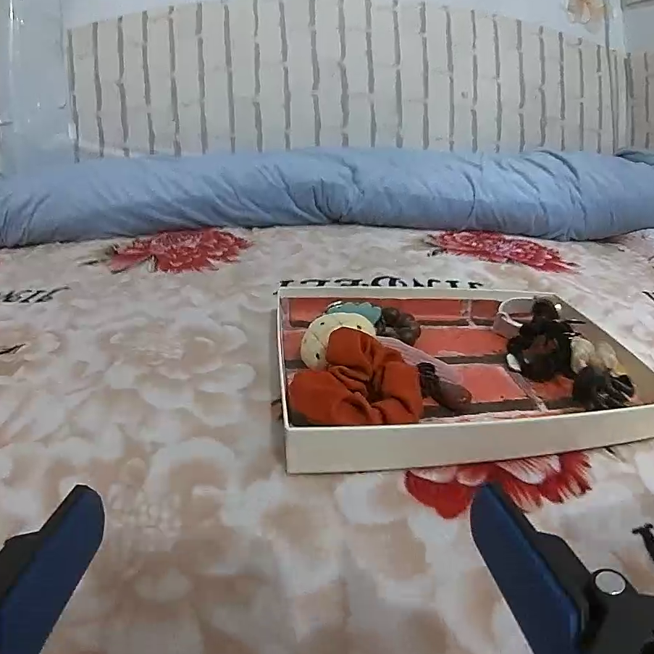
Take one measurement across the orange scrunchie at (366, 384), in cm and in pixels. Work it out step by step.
Actual size ≈ 8.4 cm
Edges: (294, 376), (418, 376)
Size in the image = 418 − 294 = 124 px
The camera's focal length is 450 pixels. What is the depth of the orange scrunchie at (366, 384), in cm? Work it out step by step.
Depth = focal length × actual size / size in the image = 450 × 8.4 / 124 = 30.5 cm
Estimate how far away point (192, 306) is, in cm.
50.0
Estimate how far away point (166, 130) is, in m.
1.137
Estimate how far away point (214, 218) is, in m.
0.840
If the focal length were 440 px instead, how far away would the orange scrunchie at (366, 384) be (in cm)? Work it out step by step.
Depth = focal length × actual size / size in the image = 440 × 8.4 / 124 = 29.8 cm
